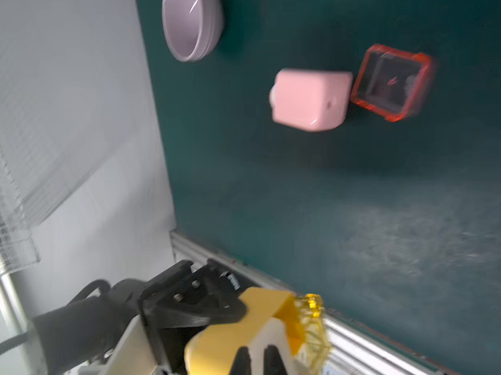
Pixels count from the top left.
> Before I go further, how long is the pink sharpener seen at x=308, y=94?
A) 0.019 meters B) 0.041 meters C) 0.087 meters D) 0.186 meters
C
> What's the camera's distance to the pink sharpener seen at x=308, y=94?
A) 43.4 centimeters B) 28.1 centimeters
B
